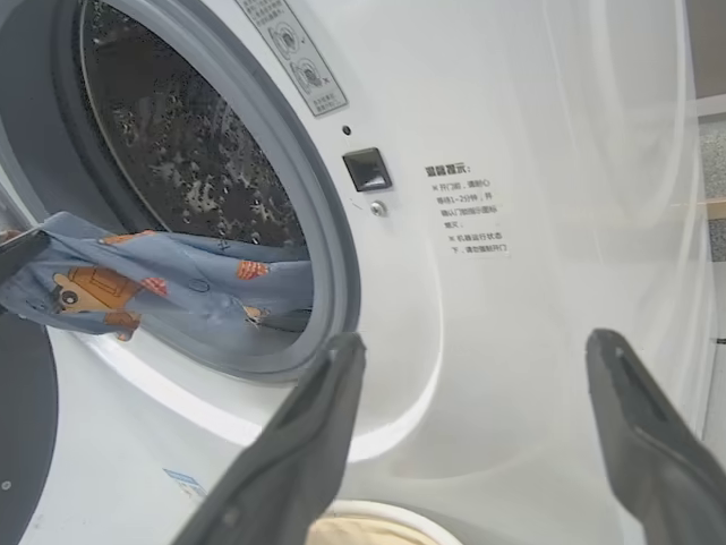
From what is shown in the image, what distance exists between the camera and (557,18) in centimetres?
23.3

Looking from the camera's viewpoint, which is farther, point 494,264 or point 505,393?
point 505,393

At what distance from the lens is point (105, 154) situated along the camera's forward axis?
21.08 inches

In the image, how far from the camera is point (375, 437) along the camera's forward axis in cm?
44.2

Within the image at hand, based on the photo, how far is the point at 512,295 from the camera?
26.1 centimetres

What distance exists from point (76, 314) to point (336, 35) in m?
0.244

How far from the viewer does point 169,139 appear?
0.514 m

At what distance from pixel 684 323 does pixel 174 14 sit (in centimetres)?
47.1

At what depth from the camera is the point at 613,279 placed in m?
0.297

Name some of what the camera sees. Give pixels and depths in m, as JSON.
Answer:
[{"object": "gasket", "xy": [316, 224], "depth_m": 0.332}]

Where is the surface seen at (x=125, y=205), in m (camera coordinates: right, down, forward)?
(-0.208, -0.059, 0.542)

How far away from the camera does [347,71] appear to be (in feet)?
0.851

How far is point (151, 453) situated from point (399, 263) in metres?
0.532

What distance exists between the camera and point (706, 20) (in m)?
0.865

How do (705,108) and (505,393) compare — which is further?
(705,108)

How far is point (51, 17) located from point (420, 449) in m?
0.395

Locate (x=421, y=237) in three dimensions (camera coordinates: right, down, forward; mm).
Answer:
(31, -18, 296)

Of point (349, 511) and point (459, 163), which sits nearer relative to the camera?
point (459, 163)
